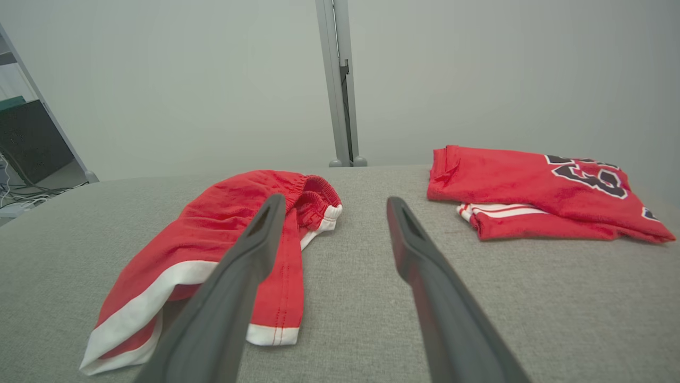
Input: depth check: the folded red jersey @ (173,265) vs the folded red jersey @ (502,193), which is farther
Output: The folded red jersey @ (502,193).
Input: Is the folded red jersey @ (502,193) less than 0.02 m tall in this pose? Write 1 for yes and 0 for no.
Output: 0
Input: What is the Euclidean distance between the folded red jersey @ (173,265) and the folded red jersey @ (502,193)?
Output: 0.321 m.
